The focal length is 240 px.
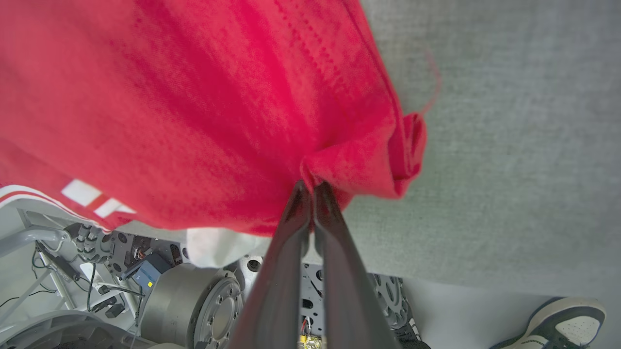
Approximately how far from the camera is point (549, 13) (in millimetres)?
68

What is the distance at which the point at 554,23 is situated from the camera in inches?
2.74

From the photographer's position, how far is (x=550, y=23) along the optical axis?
0.07 meters

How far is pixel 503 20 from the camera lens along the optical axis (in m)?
0.07

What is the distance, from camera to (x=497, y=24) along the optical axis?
0.242 ft

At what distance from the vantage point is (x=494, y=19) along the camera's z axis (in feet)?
0.24
